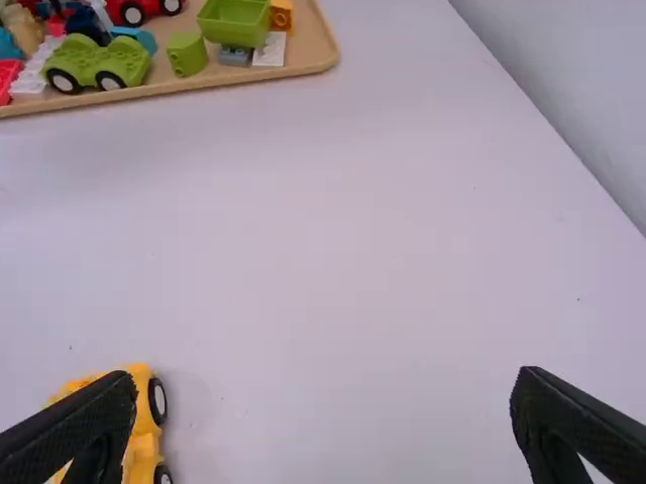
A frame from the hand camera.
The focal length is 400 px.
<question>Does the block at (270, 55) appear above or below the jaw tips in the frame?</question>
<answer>The block at (270, 55) appears above the jaw tips in the frame.</answer>
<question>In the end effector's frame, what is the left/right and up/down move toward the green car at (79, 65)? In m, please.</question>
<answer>The gripper should go 0.239 metres left and 0.066 metres up.</answer>
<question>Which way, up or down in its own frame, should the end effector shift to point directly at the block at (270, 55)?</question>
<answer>In the gripper's frame, the vertical direction toward the block at (270, 55) is up.</answer>
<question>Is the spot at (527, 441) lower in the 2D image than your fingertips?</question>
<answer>Yes.</answer>
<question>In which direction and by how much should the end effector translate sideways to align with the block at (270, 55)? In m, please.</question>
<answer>My estimate is 0.061 metres left.</answer>
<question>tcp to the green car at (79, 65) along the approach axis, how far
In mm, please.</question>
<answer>345 millimetres in the pointing direction.</answer>
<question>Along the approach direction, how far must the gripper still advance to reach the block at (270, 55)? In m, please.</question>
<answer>Looks like 0.399 metres.</answer>
